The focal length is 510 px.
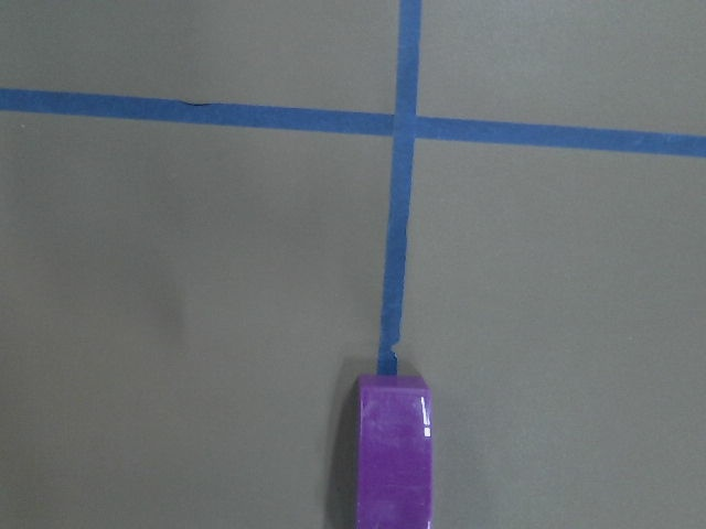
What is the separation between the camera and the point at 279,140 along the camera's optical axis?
9.33 inches

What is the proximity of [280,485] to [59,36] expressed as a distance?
9.13 inches

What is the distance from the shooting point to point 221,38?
233 mm

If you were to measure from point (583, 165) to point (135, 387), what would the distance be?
23.5cm

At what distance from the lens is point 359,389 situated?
0.225 m

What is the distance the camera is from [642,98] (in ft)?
0.786

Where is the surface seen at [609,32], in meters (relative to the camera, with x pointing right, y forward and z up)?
(0.119, 0.237, 0.109)

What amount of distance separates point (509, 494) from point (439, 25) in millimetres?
225

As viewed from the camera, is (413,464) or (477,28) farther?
(477,28)

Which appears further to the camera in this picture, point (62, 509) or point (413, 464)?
point (62, 509)

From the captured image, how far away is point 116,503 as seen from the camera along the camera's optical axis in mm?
245

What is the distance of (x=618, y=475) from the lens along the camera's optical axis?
0.821 ft

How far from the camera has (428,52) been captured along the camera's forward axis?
0.236 metres

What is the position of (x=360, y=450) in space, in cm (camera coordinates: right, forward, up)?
(0.3, 21.4, -7.6)

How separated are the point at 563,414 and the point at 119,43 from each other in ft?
0.888

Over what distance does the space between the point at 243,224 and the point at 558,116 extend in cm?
15.5

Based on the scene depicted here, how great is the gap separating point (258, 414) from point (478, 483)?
11.1 cm

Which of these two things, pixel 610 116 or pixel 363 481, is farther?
pixel 610 116

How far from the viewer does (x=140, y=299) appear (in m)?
0.240

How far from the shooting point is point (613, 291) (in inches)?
9.65

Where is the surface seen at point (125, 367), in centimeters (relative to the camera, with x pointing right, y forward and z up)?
(-10.7, 24.1, -4.7)
